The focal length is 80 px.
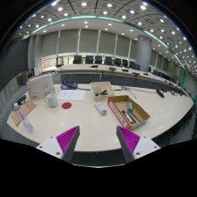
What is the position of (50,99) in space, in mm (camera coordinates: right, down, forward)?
(-391, 14, 532)

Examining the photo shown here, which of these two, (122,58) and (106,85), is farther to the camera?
(122,58)

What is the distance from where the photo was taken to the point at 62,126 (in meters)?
0.446

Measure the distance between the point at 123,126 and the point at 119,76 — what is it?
7.496 feet

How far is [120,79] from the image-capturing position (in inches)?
101.30

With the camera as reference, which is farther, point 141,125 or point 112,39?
point 112,39

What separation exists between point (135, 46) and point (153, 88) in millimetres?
4659

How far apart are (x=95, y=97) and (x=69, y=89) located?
380mm

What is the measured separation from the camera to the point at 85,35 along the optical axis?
3786mm

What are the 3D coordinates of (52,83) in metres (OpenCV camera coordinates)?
(-0.470, -0.151, 0.661)

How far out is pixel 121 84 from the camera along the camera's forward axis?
2688mm

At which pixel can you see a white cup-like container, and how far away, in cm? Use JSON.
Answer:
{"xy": [52, 101], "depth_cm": 54.5}

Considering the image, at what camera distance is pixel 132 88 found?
3.560 feet

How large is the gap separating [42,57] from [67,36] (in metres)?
2.187

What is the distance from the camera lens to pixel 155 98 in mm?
900

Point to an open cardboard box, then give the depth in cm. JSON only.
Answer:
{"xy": [128, 112], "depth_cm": 62.4}

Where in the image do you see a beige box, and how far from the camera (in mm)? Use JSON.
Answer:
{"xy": [101, 88], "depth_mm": 783}

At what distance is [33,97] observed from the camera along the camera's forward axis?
1.925 feet

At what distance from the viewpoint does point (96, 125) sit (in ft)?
1.615
